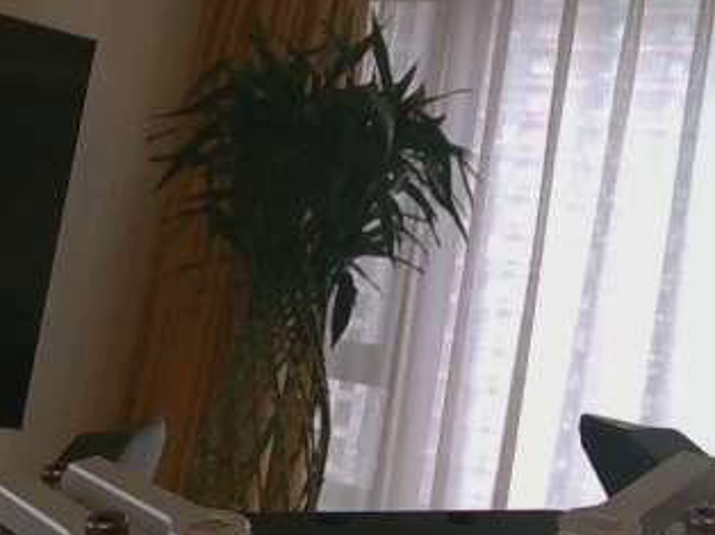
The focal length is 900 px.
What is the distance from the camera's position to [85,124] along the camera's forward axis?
96.50 inches

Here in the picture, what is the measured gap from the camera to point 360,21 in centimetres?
270.6

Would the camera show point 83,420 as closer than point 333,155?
No

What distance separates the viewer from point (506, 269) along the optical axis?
2609 millimetres

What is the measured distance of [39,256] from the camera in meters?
2.058

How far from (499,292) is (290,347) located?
0.788 meters

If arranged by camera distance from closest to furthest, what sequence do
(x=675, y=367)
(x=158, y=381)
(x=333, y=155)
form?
1. (x=333, y=155)
2. (x=675, y=367)
3. (x=158, y=381)

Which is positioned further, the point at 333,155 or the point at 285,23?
the point at 285,23

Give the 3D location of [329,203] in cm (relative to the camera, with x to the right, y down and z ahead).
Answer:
(-6.4, -14.1, 196.1)

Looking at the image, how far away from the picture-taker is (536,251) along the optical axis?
2.569m

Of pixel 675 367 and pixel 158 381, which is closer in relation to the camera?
pixel 675 367

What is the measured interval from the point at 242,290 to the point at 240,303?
0.042 meters

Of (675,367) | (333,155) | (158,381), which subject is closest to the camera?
(333,155)

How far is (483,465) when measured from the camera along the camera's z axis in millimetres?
2553

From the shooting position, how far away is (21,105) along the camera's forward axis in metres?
2.030

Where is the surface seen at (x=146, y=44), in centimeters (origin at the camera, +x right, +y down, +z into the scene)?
(-63.1, -66.9, 263.5)

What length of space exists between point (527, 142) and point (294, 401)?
1.072 m

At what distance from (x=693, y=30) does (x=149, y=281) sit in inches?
69.94

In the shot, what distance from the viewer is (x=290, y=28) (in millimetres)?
2777

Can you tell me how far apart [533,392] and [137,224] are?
127.8 centimetres

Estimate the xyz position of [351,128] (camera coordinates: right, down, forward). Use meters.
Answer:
(-0.014, -0.295, 1.886)

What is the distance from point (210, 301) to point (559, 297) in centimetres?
103.8

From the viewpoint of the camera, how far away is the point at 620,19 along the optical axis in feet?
8.456
